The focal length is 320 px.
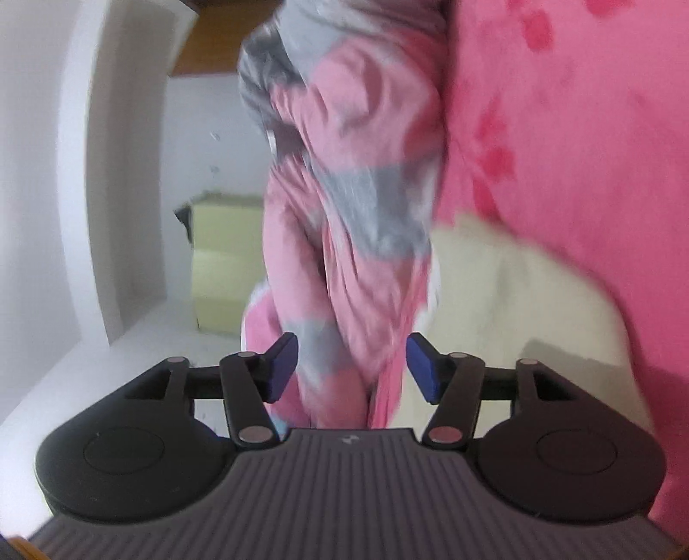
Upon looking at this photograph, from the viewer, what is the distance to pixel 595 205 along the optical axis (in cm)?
13.0

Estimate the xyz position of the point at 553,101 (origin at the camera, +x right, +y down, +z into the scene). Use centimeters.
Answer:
(13.7, -11.2, 16.3)

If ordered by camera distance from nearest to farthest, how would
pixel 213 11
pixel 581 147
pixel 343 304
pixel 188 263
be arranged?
1. pixel 581 147
2. pixel 343 304
3. pixel 213 11
4. pixel 188 263

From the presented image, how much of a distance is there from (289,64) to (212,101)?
6.839ft

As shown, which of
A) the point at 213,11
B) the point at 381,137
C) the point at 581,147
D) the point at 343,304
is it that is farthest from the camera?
the point at 213,11

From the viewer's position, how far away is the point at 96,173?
1672 millimetres

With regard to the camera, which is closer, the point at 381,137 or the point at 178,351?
the point at 381,137

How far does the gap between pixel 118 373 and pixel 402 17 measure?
2514mm

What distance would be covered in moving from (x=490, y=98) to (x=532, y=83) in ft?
0.25

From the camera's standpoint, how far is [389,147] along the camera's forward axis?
38.8 centimetres

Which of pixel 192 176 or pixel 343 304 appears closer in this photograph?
pixel 343 304

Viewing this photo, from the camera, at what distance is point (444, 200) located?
38.8 cm

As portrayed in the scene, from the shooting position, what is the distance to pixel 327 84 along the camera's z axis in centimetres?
41.9

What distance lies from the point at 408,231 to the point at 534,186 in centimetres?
24.4

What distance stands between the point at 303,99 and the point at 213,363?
2.14 m

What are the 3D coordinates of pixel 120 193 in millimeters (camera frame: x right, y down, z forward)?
(-2069, -662, 2294)

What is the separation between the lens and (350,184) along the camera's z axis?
451mm

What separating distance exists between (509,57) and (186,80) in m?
2.76

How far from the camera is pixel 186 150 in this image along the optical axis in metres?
2.33

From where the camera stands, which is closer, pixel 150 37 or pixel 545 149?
pixel 545 149

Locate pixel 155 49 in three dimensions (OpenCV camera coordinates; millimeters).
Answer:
(-1693, -1892, 1921)

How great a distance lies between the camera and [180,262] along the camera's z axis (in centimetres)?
269.0

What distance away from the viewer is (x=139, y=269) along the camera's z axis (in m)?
2.69
